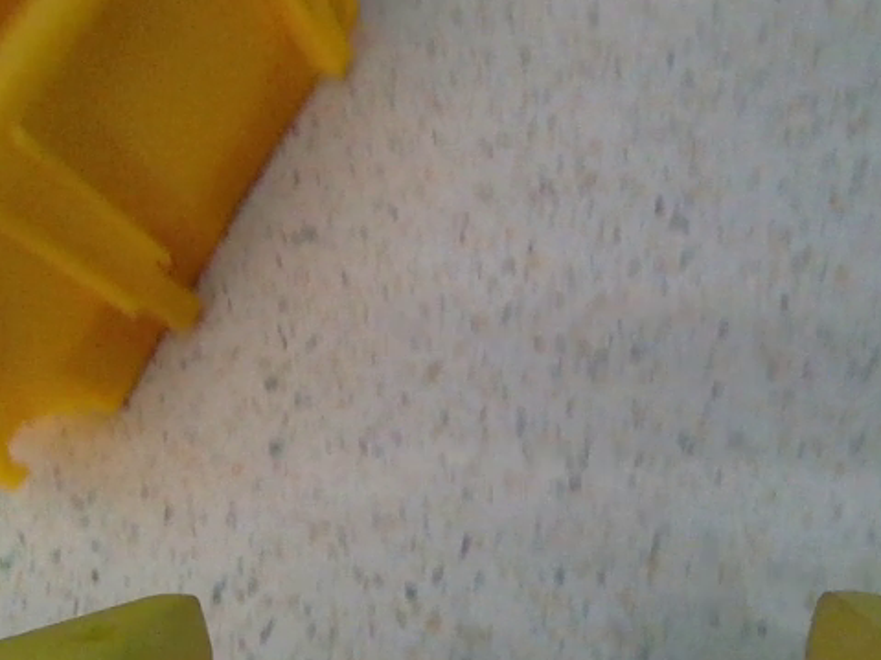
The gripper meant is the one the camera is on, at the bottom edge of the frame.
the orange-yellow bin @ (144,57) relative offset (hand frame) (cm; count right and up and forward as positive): -8.0, 6.3, 10.4
